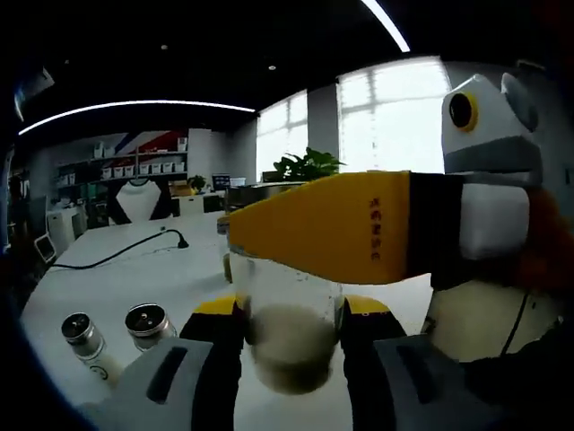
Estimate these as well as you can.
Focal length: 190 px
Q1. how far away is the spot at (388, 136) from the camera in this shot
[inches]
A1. 79.6 inches

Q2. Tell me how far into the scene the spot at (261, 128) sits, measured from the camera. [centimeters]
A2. 403.9 centimeters

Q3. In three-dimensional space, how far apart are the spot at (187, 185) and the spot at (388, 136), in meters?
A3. 2.950 meters

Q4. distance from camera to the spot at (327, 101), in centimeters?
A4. 255.1 centimeters

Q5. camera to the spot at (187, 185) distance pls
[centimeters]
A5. 258.8 centimeters

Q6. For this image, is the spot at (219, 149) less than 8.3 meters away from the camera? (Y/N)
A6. Y

